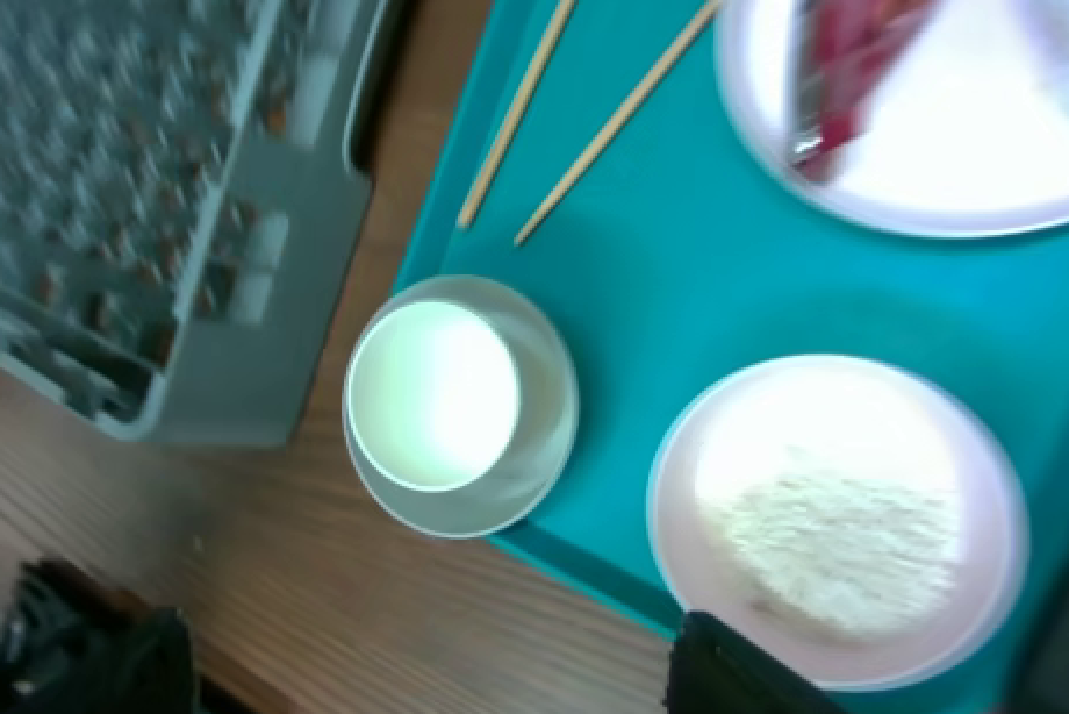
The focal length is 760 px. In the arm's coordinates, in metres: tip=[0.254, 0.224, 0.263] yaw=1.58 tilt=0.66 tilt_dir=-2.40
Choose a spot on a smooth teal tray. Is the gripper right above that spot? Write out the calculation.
Smooth teal tray: at (696, 275)
Where the gripper would land: (706, 484)
Error right in the picture ≈ -0.006 m
Error up in the picture ≈ 0.092 m
Picture right, in the arm's axes = (cos(yaw), sin(yaw)) = (cos(1.58), sin(1.58)) = (-0.009, 1.000)
Picture up, in the arm's axes = (-sin(yaw), cos(yaw)) = (-1.000, -0.009)
Move = error right * picture right + error up * picture up = -0.006 * (-0.009, 1.000) + 0.092 * (-1.000, -0.009) = (-0.092, -0.007) m
Target = tip + move = (0.254, 0.224) + (-0.092, -0.007) = (0.162, 0.217) m
Length of the move = sqrt((-0.092)^2 + (-0.007)^2) = 0.092 m
Lined up (within 0.02 m)? 0.092 >= 0.02, so no
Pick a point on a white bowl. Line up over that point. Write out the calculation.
White bowl: at (865, 666)
Where the gripper would land: (706, 484)
Error right in the picture ≈ 0.057 m
Error up in the picture ≈ -0.062 m
Picture right, in the arm's axes = (cos(yaw), sin(yaw)) = (cos(1.58), sin(1.58)) = (-0.009, 1.000)
Picture up, in the arm's axes = (-sin(yaw), cos(yaw)) = (-1.000, -0.009)
Move = error right * picture right + error up * picture up = 0.057 * (-0.009, 1.000) + (-0.062) * (-1.000, -0.009) = (0.061, 0.058) m
Target = tip + move = (0.254, 0.224) + (0.061, 0.058) = (0.315, 0.282) m
Length of the move = sqrt(0.061^2 + 0.058^2) = 0.084 m
Lined up before moving (within 0.02 m)? 0.084 >= 0.02, so no
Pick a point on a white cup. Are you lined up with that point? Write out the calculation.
White cup: at (431, 373)
Where the gripper would land: (706, 484)
Error right in the picture ≈ -0.099 m
Error up in the picture ≈ 0.045 m
Picture right, in the arm's axes = (cos(yaw), sin(yaw)) = (cos(1.58), sin(1.58)) = (-0.009, 1.000)
Picture up, in the arm's axes = (-sin(yaw), cos(yaw)) = (-1.000, -0.009)
Move = error right * picture right + error up * picture up = -0.099 * (-0.009, 1.000) + 0.045 * (-1.000, -0.009) = (-0.044, -0.099) m
Target = tip + move = (0.254, 0.224) + (-0.044, -0.099) = (0.210, 0.125) m
Length of the move = sqrt((-0.044)^2 + (-0.099)^2) = 0.108 m
Lined up (within 0.02 m)? 0.108 >= 0.02, so no
